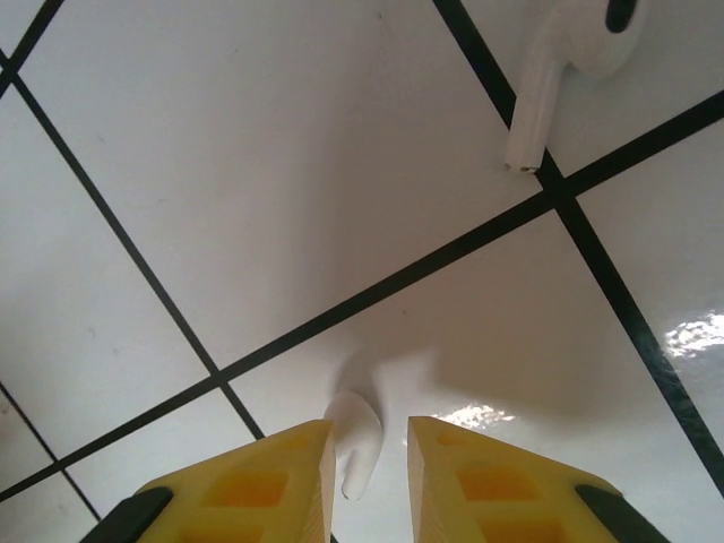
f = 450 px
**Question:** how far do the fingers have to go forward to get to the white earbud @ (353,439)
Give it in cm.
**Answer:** 1.2 centimetres.

